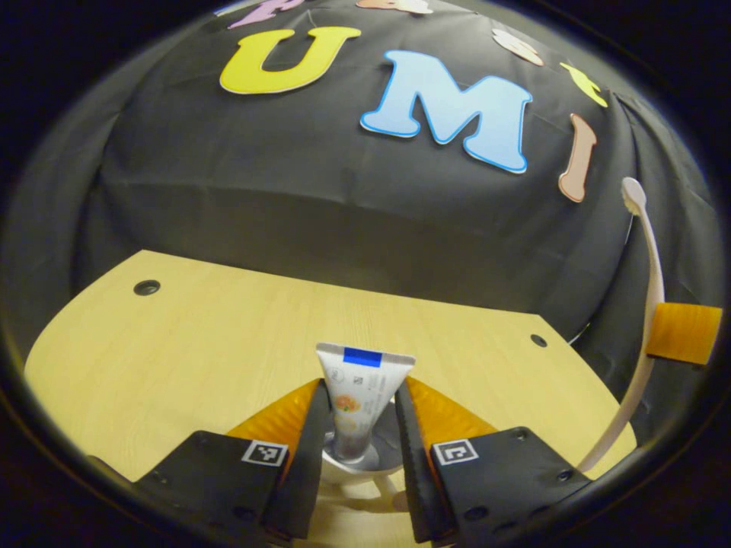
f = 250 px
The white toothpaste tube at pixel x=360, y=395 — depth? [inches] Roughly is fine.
4 in
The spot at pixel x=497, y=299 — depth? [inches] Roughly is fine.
25 in
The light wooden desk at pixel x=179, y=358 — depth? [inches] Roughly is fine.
9 in
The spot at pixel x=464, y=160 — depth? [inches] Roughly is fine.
17 in
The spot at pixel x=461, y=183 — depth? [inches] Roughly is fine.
18 in
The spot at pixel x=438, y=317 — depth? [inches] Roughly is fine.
20 in
